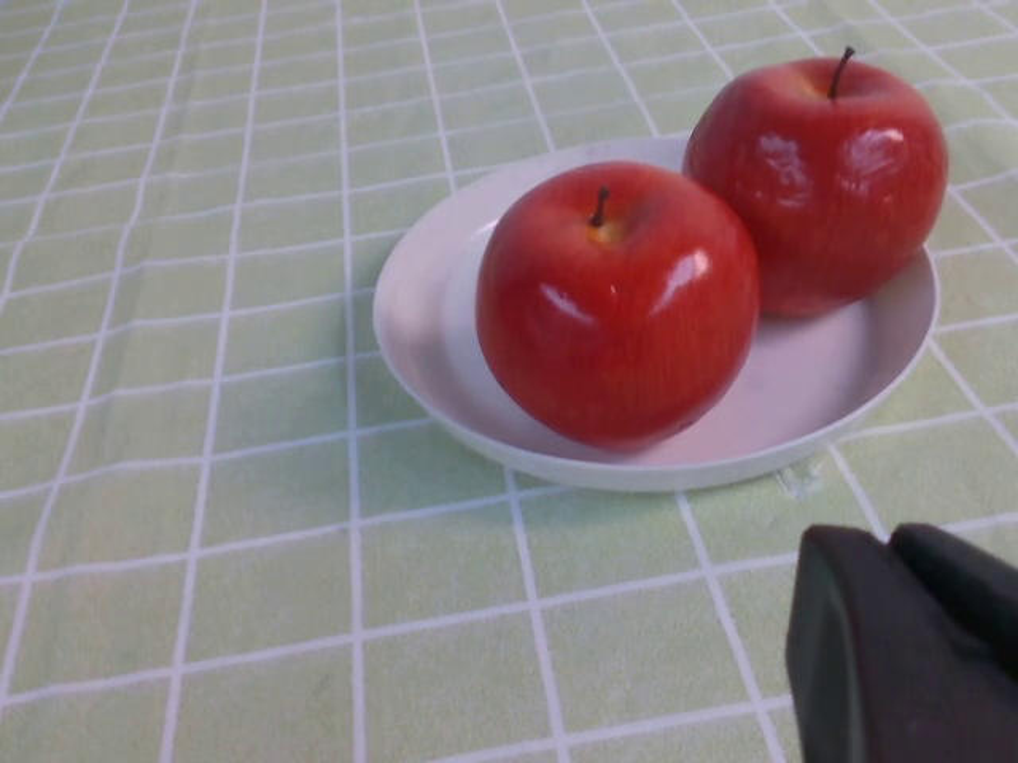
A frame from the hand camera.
**Question:** From the camera's point of view, which is nearer: the apple at pixel 616,305 or the white plate?
**Answer:** The apple.

**Question:** To grasp the apple at pixel 616,305, what opening width is needed?
**Answer:** 79 millimeters.

**Question:** Give an estimate of the distance between the apple at pixel 616,305 and the white plate at pixel 815,377.
**Answer:** 98 millimeters.

